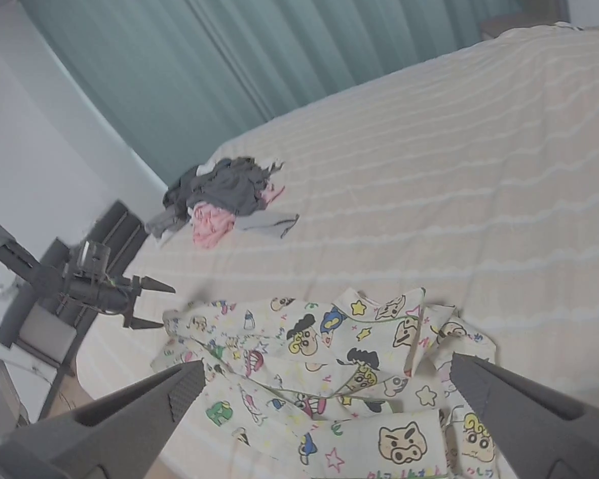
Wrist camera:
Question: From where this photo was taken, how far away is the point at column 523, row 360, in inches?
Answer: Approx. 8.0 inches

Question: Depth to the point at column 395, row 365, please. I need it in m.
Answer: Approx. 0.235 meters

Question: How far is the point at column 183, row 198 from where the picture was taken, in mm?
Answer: Approx. 866 millimeters

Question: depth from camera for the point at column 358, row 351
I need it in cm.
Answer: Approx. 28.3 centimeters

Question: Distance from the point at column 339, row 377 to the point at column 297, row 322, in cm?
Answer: Approx. 11.0 centimeters

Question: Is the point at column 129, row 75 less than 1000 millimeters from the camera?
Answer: No

